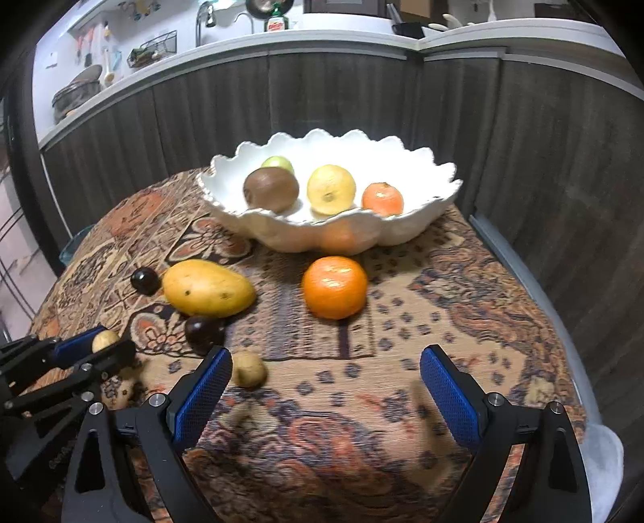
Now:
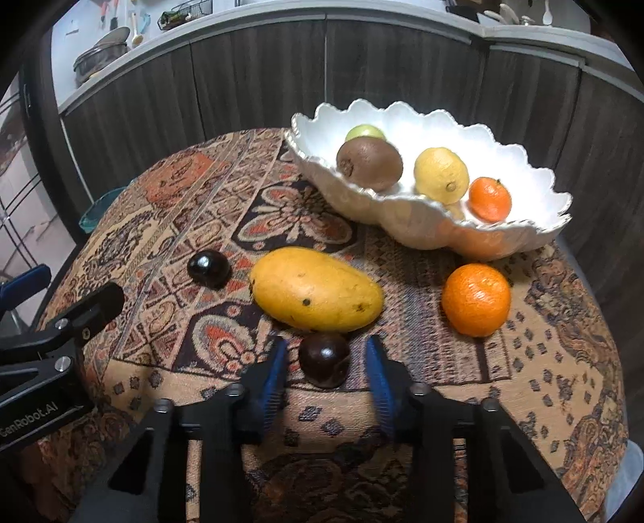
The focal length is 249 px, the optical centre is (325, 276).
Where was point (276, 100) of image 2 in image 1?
[229, 136]
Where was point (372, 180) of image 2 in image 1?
[267, 203]
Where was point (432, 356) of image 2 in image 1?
[292, 336]
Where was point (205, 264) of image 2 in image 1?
[141, 277]
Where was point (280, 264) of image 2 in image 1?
[177, 270]
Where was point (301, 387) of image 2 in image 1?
[187, 356]
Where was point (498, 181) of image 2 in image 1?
[386, 184]
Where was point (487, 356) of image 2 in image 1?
[350, 336]
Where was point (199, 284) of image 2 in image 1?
[139, 292]
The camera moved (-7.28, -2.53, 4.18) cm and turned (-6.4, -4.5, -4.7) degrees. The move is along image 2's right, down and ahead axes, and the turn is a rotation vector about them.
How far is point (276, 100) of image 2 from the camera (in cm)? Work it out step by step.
In image 1: (229, 136)
Lens distortion: too large to triangulate
Depth ≈ 56.6 cm
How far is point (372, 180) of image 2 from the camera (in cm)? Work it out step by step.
In image 1: (267, 203)
Lens distortion: too large to triangulate
Depth ≈ 19.5 cm
